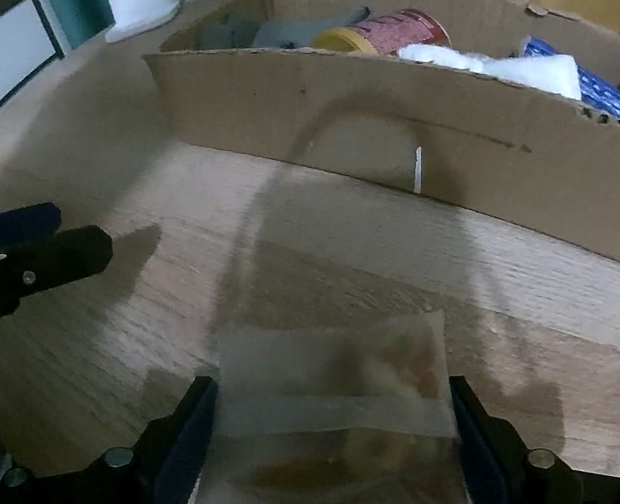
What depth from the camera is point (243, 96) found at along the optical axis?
0.164 meters

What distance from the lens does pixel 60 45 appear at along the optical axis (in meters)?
0.479

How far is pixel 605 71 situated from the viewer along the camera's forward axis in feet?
0.520

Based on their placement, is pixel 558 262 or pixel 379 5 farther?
pixel 379 5

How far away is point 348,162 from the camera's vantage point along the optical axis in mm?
173

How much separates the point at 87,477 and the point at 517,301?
15.1 cm

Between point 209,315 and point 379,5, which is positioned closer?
point 209,315

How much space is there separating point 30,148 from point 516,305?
408 millimetres

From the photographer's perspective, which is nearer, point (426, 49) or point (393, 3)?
point (426, 49)

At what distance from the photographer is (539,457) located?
0.064m

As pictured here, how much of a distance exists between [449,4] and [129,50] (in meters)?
0.376

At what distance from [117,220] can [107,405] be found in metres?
0.106

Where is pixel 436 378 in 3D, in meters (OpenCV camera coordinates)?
(0.038, 0.038, 0.106)

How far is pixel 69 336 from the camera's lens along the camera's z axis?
0.157 meters

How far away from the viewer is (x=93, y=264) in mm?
132

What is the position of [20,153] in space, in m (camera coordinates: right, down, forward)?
(-0.288, -0.103, 0.294)

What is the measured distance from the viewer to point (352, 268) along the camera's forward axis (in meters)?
0.155
